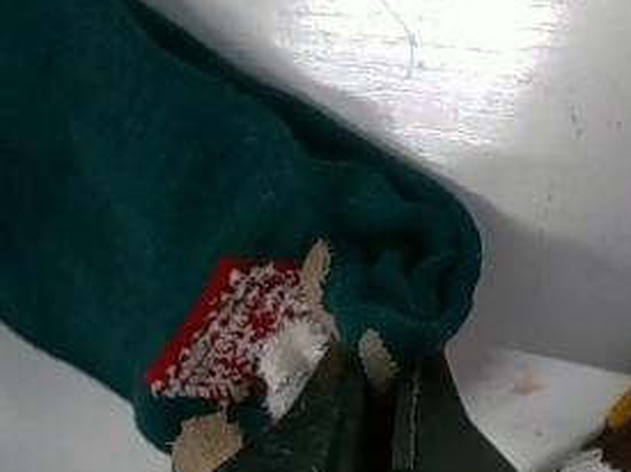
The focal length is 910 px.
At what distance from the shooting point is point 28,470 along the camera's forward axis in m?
0.246

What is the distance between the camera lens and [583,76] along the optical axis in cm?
11.9

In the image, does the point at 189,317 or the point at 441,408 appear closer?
the point at 441,408

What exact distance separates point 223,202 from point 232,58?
2.4cm

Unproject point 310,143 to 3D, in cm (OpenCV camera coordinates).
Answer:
(0.0, -1.5, 14.3)

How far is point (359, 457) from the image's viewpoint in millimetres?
100

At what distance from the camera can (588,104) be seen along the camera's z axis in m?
0.121

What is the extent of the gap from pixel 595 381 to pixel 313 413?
0.061 m

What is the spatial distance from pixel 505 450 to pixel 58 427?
0.381 ft

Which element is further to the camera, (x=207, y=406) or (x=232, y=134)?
(x=207, y=406)

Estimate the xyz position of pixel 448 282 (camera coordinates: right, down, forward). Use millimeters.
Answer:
(20, 7, 136)

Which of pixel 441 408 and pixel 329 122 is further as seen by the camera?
pixel 329 122

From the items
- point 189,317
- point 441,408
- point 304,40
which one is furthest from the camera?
point 189,317

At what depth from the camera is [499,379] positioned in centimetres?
15.5

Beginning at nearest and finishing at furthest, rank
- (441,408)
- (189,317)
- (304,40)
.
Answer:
(441,408) → (304,40) → (189,317)

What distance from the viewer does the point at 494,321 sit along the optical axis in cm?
14.9

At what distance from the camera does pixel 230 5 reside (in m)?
0.139

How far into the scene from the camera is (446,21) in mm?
124

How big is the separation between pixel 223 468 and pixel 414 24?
68mm

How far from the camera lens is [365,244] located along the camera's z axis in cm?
14.2

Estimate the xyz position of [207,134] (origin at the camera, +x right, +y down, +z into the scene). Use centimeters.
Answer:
(-1.7, -1.6, 14.7)

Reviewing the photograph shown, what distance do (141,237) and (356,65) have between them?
0.052m

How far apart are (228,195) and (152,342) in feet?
0.129
